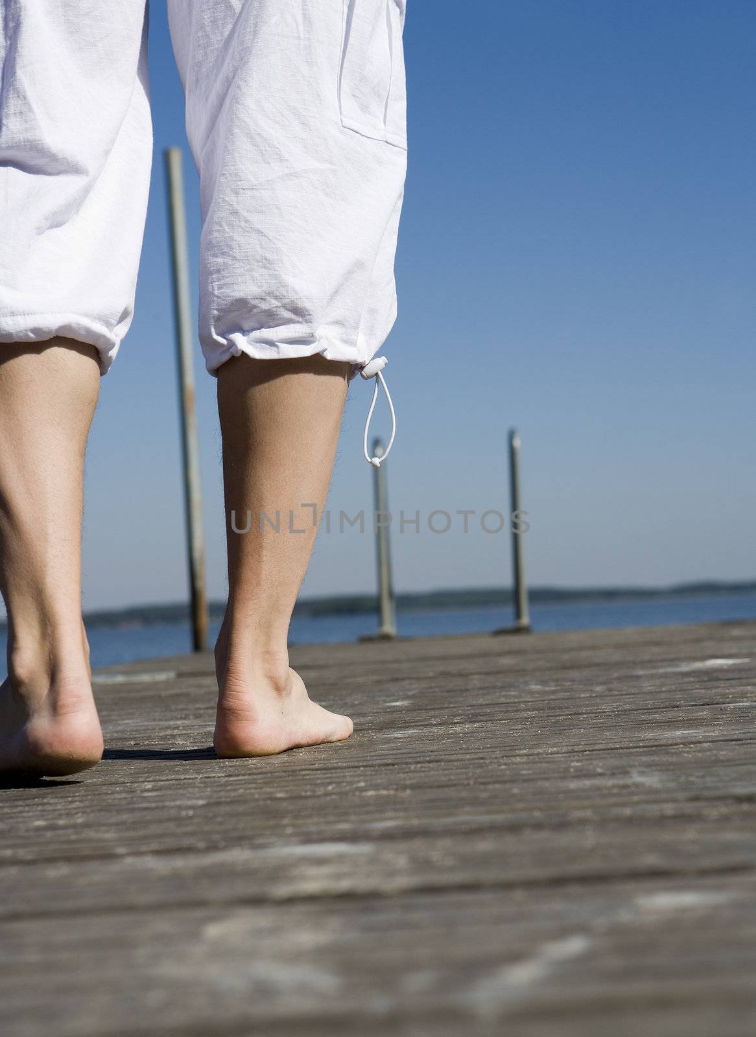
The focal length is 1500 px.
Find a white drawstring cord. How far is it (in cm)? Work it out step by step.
Position in the image: (378, 376)
Endpoints: (377, 357), (378, 466)
Apparent size = sqrt((378 - 377)**2 + (466 - 357)**2) = 109 px
Physical size ~ 10.5 cm
Distance = focal length * physical size / apparent size = 1500 * 10.5 / 109 = 144.5 cm
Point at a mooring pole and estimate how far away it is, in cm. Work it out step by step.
Position in the image: (186, 396)
Endpoints: (173, 148), (202, 649)
Apparent size = sqrt((202 - 173)**2 + (649 - 148)**2) = 502 px
Physical size ~ 144.3 cm
Distance = focal length * physical size / apparent size = 1500 * 144.3 / 502 = 431.2 cm
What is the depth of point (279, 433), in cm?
132.1
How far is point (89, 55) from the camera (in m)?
1.326
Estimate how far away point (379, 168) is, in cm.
139.6
